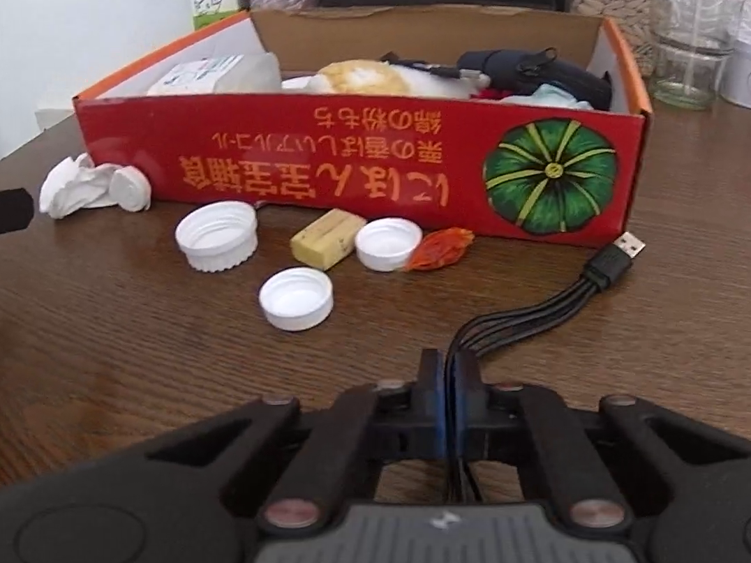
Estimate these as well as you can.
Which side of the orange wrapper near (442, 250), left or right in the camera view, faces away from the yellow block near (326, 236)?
Right
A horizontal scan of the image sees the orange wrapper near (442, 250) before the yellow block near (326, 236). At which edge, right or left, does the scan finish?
Left
